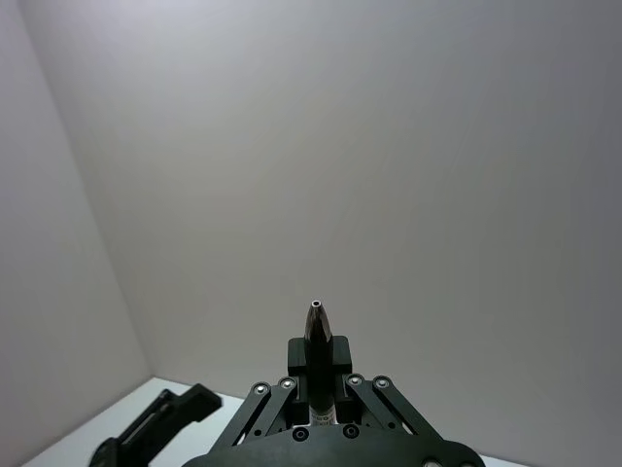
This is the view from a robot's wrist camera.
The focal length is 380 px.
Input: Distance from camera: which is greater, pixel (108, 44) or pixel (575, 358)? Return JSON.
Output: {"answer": "pixel (108, 44)"}
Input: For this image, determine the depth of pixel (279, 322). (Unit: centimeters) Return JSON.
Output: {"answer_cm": 64.3}
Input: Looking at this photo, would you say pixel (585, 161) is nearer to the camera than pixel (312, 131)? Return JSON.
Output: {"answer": true}
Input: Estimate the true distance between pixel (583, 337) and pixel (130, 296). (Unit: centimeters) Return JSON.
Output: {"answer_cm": 90.1}
